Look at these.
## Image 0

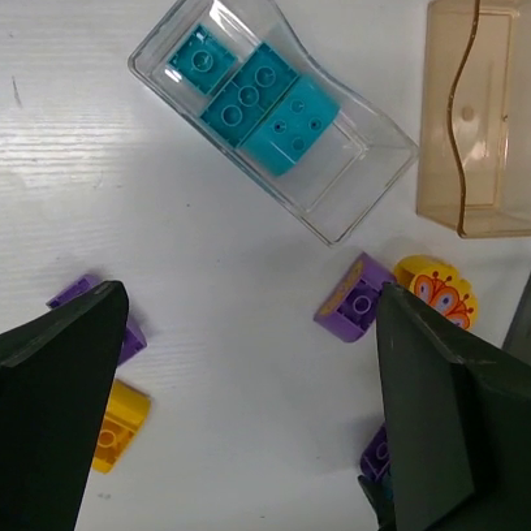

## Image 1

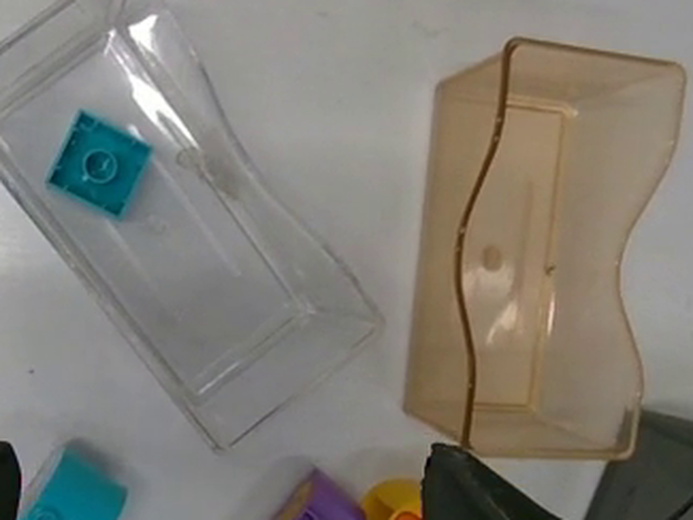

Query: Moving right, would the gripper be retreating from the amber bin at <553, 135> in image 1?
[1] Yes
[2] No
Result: 2
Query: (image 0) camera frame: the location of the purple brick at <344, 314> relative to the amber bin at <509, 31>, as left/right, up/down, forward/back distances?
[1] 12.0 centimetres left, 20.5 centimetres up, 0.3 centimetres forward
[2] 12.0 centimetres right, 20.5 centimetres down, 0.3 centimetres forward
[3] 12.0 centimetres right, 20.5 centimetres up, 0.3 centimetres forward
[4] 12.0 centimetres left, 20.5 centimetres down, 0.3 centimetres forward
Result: 4
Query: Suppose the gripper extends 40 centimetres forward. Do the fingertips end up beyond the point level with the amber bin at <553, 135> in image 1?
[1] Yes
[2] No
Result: 1
